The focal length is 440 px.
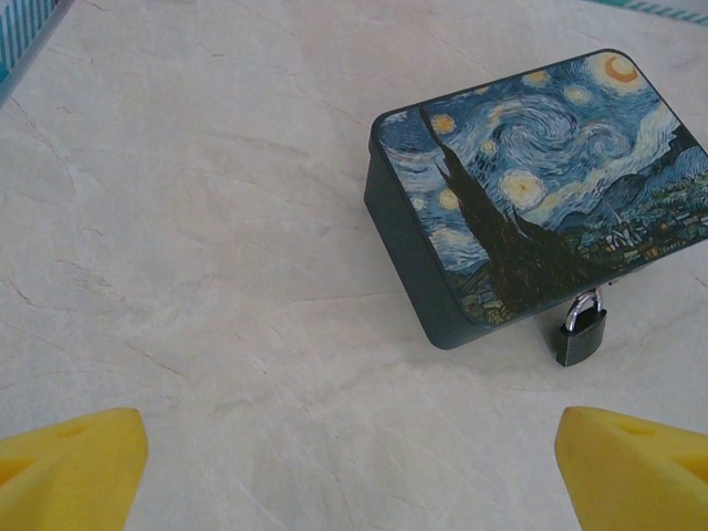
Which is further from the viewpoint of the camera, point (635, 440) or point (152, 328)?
point (152, 328)

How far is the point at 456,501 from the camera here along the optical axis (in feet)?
0.783

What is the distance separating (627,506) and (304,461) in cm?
19.7

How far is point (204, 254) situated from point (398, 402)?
0.154 metres

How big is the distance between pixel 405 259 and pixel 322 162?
105 millimetres

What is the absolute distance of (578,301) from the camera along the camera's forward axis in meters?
0.237

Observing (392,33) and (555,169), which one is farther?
(392,33)

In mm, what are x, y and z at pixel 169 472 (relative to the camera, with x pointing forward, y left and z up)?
(237, 98, -113)

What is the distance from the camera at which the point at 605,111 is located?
24.6cm

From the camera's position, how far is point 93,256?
0.919ft

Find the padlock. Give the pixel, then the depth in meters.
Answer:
(581,333), 0.247 meters

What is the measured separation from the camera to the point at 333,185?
0.307 m

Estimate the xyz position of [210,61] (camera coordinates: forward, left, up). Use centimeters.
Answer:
(34.2, 10.9, 16.3)

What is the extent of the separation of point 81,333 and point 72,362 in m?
0.017

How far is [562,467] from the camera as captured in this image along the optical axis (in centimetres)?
9.2

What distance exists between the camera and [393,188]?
0.228 m

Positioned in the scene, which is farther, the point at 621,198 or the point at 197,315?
the point at 197,315

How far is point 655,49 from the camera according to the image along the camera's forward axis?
0.371 m
